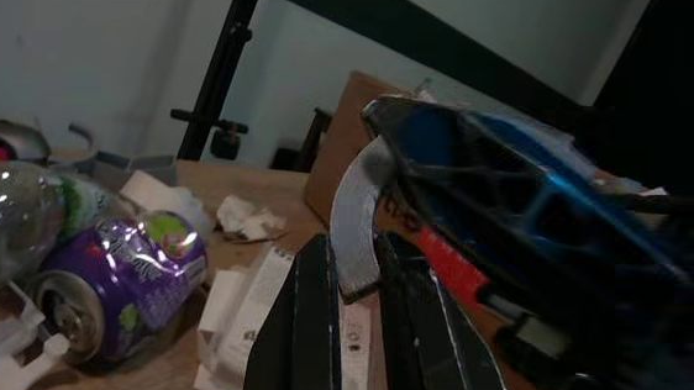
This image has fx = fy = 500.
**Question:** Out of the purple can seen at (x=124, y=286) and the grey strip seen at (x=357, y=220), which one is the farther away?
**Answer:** The purple can.

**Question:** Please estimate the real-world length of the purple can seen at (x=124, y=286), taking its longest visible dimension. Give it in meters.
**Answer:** 0.10 m.

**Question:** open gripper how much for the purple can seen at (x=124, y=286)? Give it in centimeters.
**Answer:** 7 cm.

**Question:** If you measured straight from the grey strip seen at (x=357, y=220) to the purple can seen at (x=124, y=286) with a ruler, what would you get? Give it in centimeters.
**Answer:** 19 cm.

